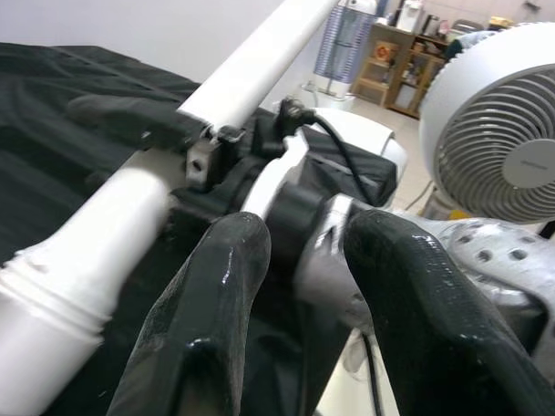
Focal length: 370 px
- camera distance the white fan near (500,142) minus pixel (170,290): 31.3 cm
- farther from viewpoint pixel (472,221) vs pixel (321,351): pixel (321,351)
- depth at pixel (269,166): 17.9 cm
